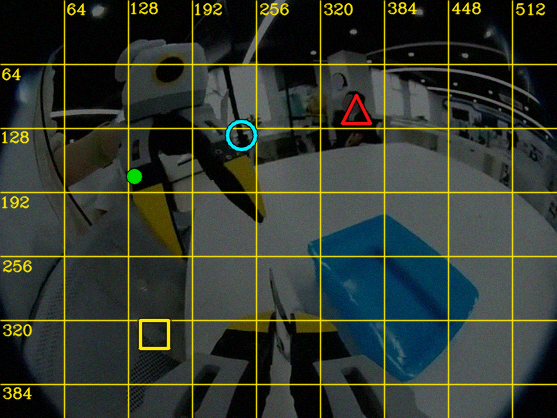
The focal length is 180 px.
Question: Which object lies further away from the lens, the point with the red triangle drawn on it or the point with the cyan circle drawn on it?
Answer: the point with the red triangle drawn on it

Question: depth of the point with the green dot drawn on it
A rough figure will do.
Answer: 9 cm

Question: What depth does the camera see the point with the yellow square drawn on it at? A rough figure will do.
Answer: 17 cm

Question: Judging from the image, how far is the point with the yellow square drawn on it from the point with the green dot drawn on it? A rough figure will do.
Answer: 21 cm

